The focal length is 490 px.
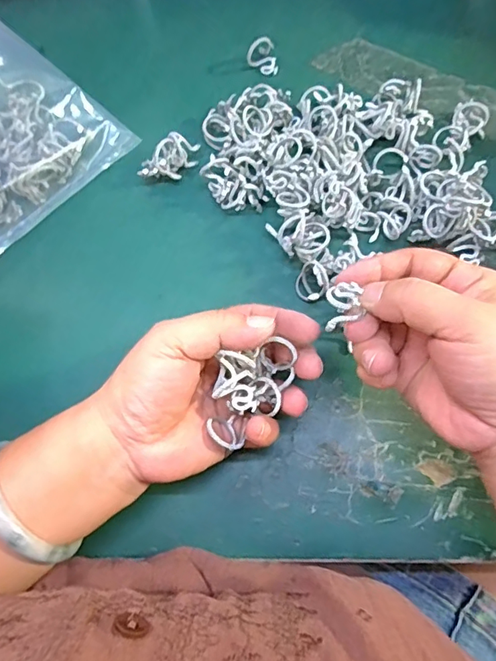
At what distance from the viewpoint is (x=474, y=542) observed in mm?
279

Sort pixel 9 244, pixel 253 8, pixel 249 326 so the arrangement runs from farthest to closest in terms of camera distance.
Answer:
pixel 253 8 → pixel 9 244 → pixel 249 326

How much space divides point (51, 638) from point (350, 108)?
0.350m

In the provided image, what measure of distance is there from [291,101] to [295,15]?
93mm

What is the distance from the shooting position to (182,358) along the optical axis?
0.230 metres

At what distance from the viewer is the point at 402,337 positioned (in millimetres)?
255

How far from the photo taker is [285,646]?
0.179 metres

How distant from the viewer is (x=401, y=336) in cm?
25.6

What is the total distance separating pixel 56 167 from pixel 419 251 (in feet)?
0.845

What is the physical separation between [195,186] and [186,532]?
231 mm

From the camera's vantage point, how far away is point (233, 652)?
0.174m

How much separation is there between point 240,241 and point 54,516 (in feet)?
0.665

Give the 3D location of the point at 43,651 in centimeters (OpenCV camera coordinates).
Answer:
(-6.6, 10.4, 16.0)

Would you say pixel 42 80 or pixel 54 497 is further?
pixel 42 80

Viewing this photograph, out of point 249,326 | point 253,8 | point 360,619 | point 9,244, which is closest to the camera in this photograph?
point 360,619

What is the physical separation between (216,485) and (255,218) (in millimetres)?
179

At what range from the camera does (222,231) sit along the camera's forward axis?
13.54 inches

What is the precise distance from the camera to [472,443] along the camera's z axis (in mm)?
225

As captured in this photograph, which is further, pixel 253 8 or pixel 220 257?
pixel 253 8

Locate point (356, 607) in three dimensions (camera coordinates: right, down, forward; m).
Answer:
(0.043, 0.110, 0.196)

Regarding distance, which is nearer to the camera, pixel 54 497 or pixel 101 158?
pixel 54 497

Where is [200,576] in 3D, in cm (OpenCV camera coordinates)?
(-2.4, 12.6, 25.3)

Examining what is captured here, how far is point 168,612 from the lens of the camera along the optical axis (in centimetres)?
19.2
